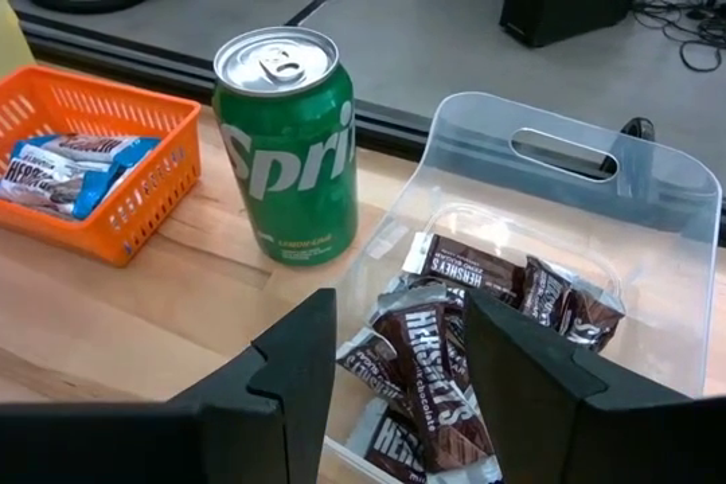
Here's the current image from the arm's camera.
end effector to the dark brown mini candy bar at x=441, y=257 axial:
14 cm.
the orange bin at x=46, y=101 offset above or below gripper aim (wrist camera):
Up 4 cm.
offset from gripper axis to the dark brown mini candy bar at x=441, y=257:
Right 3 cm and down 4 cm.
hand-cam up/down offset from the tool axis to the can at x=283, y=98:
Up 5 cm.
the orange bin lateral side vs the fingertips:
Left.
